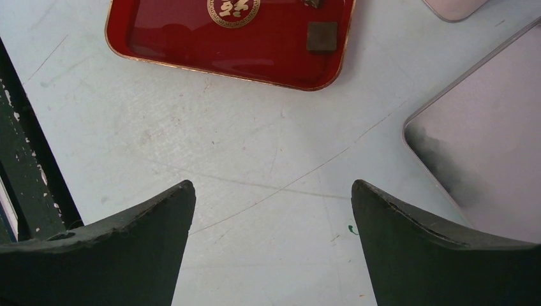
(1) To back off from the red tray @ x=173, y=33, should the gripper slide right or left?
a) right b) left
Solution: a
(2) In this image, should the gripper shift left or right to widen the gap between itself and the gold emblem?
a) left b) right
Solution: b
(3) gripper goes 40cm forward, fingertips past the gold emblem?
a) No b) Yes
Solution: b
